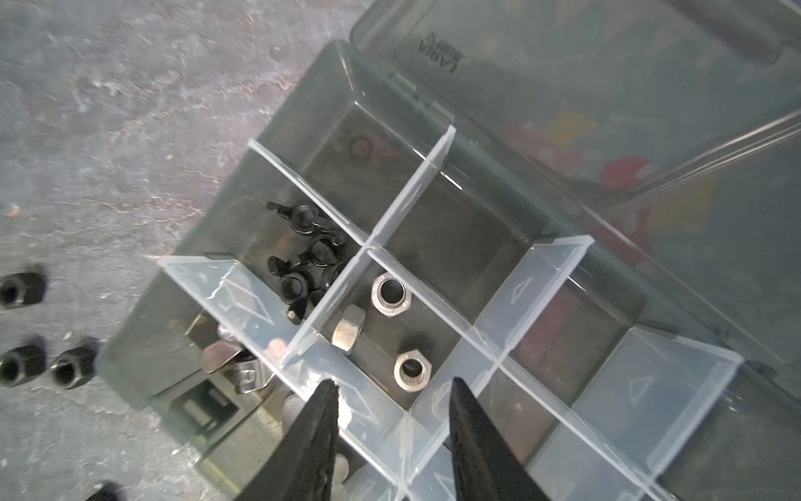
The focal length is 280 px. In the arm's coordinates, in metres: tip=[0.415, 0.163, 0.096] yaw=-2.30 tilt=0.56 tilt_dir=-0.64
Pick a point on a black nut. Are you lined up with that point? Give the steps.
Black nut: pixel (71, 368)
Where the gripper would land: (402, 343)
Offset right in the image ≈ -0.219 m
Offset up in the image ≈ -0.020 m
Image right, in the arm's axes = (cos(yaw), sin(yaw)) = (cos(-2.30), sin(-2.30)) = (-0.666, -0.746)
Image up, in the arm's axes = (-sin(yaw), cos(yaw)) = (0.746, -0.666)
Move = offset right * image right + offset up * image up = -0.219 * (-0.666, -0.746) + (-0.020) * (0.746, -0.666) = (0.131, 0.177) m
Goal = tip + move = (0.415, 0.163) + (0.131, 0.177) = (0.546, 0.340) m
Distance to move = sqrt(0.131^2 + 0.177^2) = 0.220 m
Lined up (within 0.02 m)? 0.220 >= 0.02, so no
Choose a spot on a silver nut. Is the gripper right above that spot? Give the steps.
Silver nut: pixel (390, 294)
Where the gripper would land: (402, 343)
Offset right in the image ≈ -0.008 m
Offset up in the image ≈ 0.028 m
Image right, in the arm's axes = (cos(yaw), sin(yaw)) = (cos(-2.30), sin(-2.30)) = (-0.666, -0.746)
Image up, in the arm's axes = (-sin(yaw), cos(yaw)) = (0.746, -0.666)
Move = offset right * image right + offset up * image up = -0.008 * (-0.666, -0.746) + 0.028 * (0.746, -0.666) = (0.026, -0.013) m
Goal = tip + move = (0.415, 0.163) + (0.026, -0.013) = (0.441, 0.150) m
Distance to move = sqrt(0.026^2 + (-0.013)^2) = 0.029 m
Lined up (within 0.02 m)? 0.029 >= 0.02, so no
